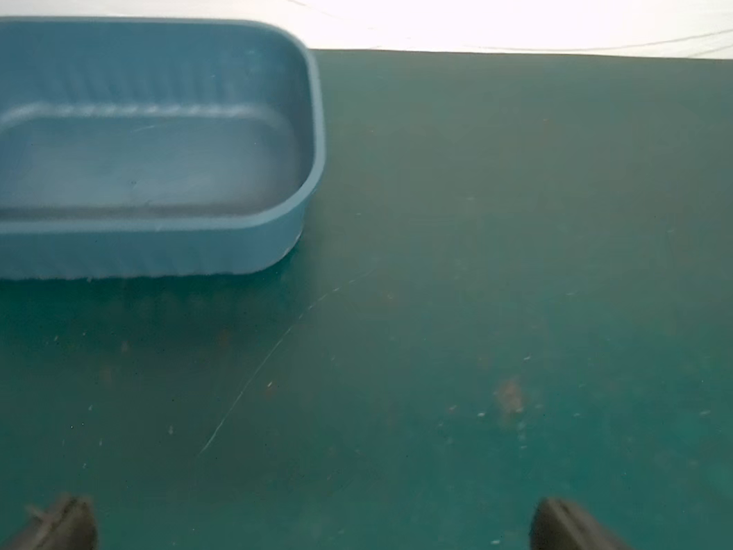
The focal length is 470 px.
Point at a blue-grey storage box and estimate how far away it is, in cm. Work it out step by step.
Location: (87, 146)
Opposite edges: (77, 17), (82, 278)
Apparent size = √((82 − 77)² + (278 − 17)²) = 261 px
Actual size ≈ 16.7 cm
Distance = focal length × actual size / apparent size = 470 × 16.7 / 261 = 30.1 cm
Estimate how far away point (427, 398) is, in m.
0.244
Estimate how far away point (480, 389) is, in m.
0.247
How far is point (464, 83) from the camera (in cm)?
38.2
